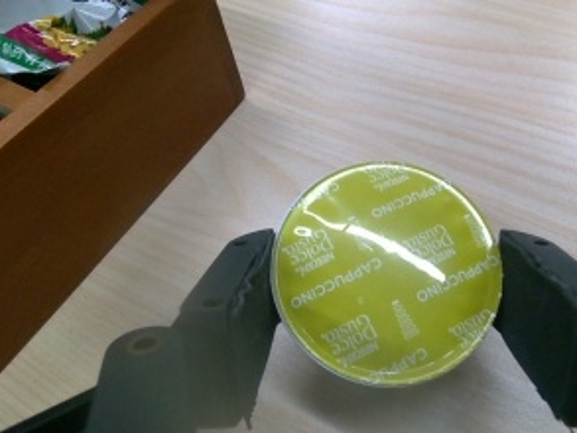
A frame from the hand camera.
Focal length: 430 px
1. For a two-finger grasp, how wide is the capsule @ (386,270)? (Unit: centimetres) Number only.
4.7
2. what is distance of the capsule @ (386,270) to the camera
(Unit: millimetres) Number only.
87
